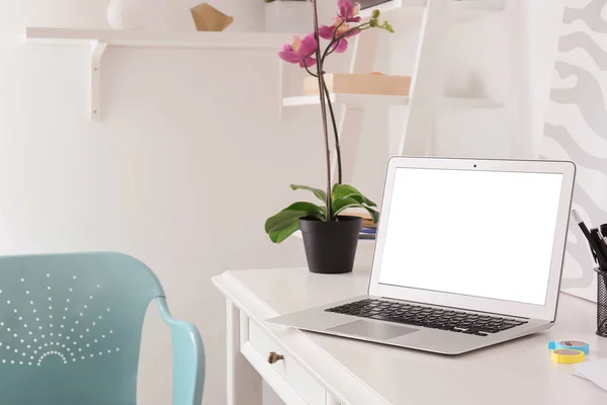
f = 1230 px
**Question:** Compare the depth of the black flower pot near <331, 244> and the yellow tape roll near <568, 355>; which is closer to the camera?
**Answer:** The yellow tape roll is closer.

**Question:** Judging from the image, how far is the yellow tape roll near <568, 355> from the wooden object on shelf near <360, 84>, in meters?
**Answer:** Around 0.84m.

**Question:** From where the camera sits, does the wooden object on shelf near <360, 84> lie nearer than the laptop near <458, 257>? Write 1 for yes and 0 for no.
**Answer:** 0

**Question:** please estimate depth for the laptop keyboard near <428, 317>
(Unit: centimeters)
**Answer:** Depth: 171cm.

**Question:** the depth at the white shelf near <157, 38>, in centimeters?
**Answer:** Estimated at 254cm.

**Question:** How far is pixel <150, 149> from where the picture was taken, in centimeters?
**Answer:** Looks like 268cm.

